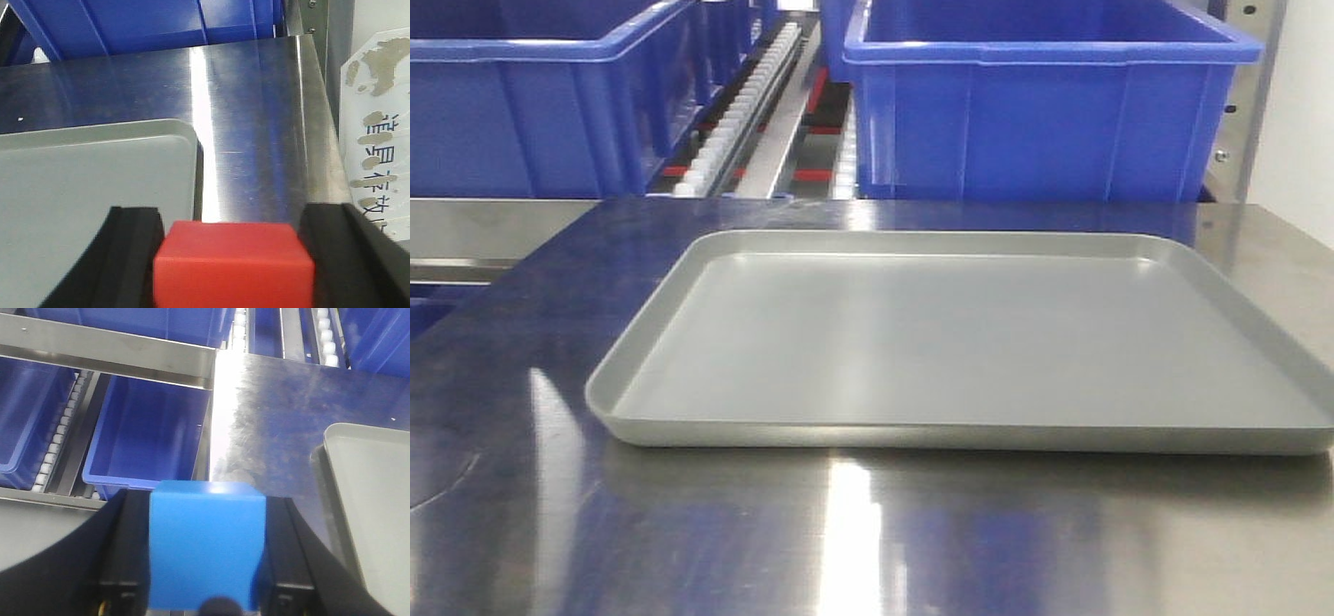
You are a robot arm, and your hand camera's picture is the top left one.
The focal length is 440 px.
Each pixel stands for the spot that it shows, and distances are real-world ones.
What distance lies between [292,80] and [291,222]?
7.21 inches

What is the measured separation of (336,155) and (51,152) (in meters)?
0.289

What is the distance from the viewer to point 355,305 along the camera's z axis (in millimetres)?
82

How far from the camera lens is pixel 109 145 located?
0.465 metres

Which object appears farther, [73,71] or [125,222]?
[73,71]

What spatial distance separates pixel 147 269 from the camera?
0.302 feet

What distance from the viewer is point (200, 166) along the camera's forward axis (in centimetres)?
42.4

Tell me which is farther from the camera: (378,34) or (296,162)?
(378,34)

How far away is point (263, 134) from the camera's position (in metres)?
0.438

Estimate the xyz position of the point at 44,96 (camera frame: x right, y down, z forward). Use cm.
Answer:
(-19.1, -7.0, 54.1)

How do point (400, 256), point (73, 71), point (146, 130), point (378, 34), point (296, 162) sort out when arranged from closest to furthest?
point (400, 256)
point (296, 162)
point (146, 130)
point (73, 71)
point (378, 34)

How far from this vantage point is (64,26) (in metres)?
0.553

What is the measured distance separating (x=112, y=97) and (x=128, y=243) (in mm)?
438

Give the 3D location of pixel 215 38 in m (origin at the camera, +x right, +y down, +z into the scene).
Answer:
(0.013, -0.150, 0.562)

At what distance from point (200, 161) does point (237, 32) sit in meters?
0.211

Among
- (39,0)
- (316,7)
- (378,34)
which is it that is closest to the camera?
(39,0)

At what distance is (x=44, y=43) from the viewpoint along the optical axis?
575mm

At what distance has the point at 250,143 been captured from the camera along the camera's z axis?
0.433 m

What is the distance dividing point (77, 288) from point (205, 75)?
1.467 ft

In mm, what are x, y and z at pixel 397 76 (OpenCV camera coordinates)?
(364, -147, 813)

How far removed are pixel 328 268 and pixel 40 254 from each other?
1.144 feet

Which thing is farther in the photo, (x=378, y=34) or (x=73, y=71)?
(x=378, y=34)

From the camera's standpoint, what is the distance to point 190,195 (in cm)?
39.3
